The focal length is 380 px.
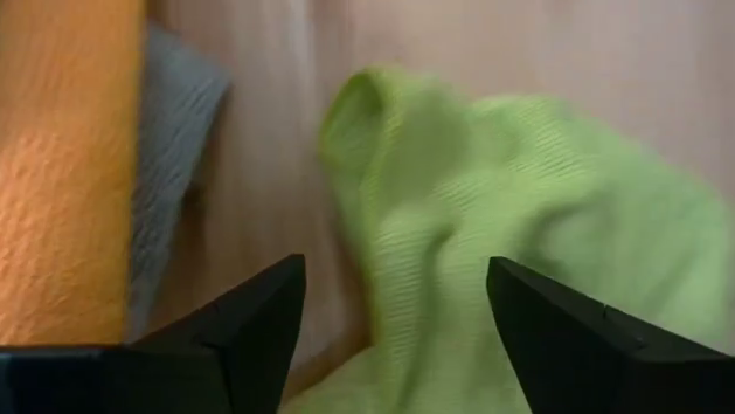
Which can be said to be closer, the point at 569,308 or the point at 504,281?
the point at 569,308

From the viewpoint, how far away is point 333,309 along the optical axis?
0.139 metres

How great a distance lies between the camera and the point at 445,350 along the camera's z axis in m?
0.122

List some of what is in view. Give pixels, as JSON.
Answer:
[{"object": "orange", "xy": [63, 171]}]

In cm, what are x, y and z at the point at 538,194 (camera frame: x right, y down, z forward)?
(5.8, -0.4, 12.8)

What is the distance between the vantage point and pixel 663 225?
145 mm

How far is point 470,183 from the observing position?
12.8 centimetres

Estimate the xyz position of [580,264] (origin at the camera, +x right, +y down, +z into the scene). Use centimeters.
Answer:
(7.3, 2.0, 12.9)

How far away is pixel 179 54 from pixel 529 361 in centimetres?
13.8

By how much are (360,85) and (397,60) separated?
3.9cm

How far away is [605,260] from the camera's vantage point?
0.133 m

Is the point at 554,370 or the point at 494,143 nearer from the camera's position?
the point at 554,370

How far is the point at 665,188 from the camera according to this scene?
0.489 feet

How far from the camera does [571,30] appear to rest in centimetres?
16.6

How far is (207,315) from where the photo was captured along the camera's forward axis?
69 millimetres

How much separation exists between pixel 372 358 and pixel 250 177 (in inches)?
3.09

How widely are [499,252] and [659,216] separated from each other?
75 mm
